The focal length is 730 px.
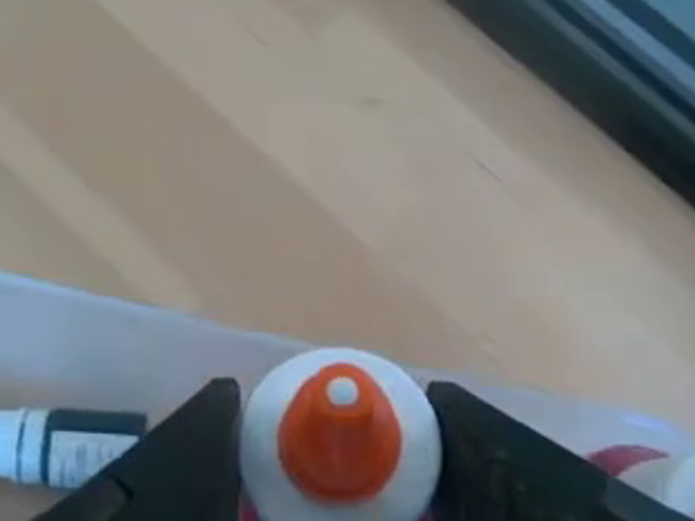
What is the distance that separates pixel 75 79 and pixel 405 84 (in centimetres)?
11.0

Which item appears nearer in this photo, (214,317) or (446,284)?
(214,317)

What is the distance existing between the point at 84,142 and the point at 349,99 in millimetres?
88

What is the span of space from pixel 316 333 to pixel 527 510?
0.461ft

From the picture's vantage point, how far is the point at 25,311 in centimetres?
18.6

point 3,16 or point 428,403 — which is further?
point 3,16

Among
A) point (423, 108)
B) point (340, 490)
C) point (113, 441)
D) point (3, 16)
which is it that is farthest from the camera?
point (423, 108)

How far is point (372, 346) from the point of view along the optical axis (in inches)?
8.37

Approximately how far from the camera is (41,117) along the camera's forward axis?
0.695 feet

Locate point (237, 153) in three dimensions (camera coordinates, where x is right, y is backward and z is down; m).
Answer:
(-0.035, -0.226, -0.033)

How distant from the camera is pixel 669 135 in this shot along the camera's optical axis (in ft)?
0.869

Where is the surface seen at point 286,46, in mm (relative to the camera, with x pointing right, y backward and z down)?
(-21, -250, -73)

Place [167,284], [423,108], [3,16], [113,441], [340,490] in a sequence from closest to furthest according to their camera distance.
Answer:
1. [340,490]
2. [113,441]
3. [167,284]
4. [3,16]
5. [423,108]

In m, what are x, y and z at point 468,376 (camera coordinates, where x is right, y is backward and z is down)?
(0.035, -0.217, 0.034)

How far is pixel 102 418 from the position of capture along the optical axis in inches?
6.54

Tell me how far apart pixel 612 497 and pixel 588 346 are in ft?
0.560

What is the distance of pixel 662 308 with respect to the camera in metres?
0.248

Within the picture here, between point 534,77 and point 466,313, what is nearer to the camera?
point 466,313

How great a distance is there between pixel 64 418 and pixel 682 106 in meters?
0.229

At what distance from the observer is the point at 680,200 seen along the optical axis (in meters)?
0.271

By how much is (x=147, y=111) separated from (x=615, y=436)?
17.3 centimetres

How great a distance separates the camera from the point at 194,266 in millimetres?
207

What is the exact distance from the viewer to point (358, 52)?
10.12 inches
